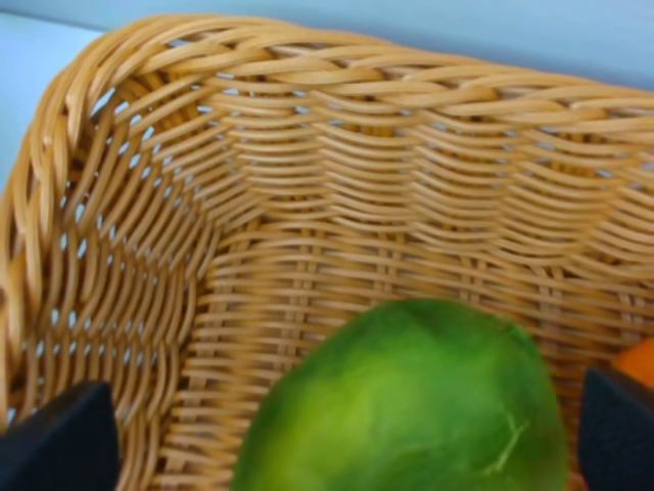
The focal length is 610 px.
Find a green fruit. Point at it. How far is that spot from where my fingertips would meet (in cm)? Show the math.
Where the fingertips would meet: at (349, 408), depth ≈ 12.0 cm
Green fruit: at (409, 400), depth ≈ 12.3 cm
Ahead = object depth - fingertip depth = 12.3 - 12.0 = 0.3 cm
Right of the fingertips ≈ 1.2 cm
Down from the fingertips ≈ -0.1 cm
Distance = sqrt(ahead^2 + right^2 + down^2) = sqrt(0.3^2 + 1.2^2 + (-0.1)^2) = 1.2 cm
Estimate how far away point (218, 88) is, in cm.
14.9
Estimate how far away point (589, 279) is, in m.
0.185
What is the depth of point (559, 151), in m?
0.146
